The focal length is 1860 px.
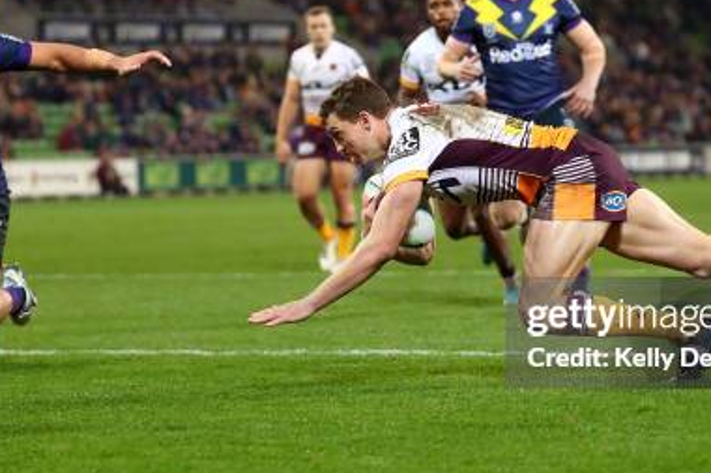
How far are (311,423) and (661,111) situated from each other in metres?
46.8

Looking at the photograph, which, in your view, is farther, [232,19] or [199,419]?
[232,19]

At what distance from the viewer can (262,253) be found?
22291mm

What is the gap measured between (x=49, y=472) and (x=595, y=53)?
21.7ft

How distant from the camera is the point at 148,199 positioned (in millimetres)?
41339

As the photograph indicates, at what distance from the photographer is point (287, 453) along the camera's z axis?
761cm

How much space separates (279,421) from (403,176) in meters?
1.26

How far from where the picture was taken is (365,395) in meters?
9.31

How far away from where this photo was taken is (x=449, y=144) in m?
8.87

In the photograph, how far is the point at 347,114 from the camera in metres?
8.71

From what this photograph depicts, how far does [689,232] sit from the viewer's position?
30.1 ft

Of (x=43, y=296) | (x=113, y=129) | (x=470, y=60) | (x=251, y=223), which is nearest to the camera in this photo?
(x=470, y=60)

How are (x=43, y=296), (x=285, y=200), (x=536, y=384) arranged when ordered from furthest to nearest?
(x=285, y=200) > (x=43, y=296) > (x=536, y=384)

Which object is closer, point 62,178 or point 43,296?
point 43,296

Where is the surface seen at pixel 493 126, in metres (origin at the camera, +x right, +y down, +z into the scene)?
(0.67, -0.54, 9.09)

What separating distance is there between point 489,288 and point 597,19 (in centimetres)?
4531

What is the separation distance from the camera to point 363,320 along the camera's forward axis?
13687 millimetres

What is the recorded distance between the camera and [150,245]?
2450cm

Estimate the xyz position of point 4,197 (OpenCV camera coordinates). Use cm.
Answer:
(-210, -24, 1116)

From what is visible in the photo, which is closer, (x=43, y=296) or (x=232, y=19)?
(x=43, y=296)

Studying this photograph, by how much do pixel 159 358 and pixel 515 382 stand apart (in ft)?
9.08

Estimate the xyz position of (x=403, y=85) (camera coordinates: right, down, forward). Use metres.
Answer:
(0.41, -1.30, 15.90)

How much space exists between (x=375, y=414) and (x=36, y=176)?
33.8 metres
